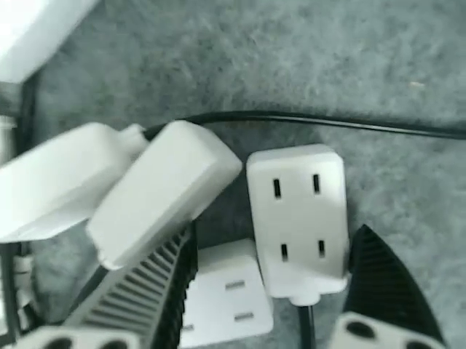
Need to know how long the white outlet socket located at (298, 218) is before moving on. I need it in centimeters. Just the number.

5.6

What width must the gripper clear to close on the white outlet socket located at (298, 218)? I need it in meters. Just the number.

0.030

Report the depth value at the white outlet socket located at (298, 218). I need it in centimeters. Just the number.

10.6

